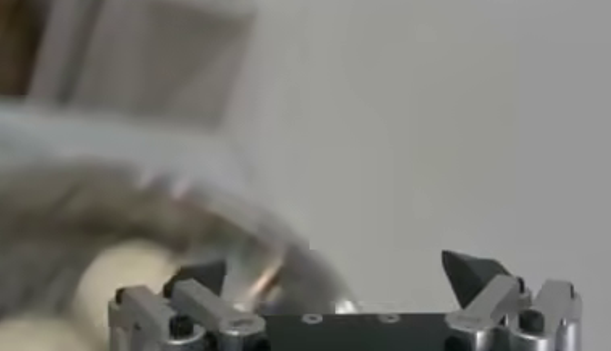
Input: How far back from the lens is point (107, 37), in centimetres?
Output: roughly 146.2 centimetres
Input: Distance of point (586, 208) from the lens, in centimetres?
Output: roughly 47.4 centimetres
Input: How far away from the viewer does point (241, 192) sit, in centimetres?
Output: roughly 81.4 centimetres
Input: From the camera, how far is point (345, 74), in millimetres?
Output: roughly 721 millimetres
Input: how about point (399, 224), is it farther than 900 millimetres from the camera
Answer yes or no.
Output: no
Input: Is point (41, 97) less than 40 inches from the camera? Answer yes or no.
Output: no
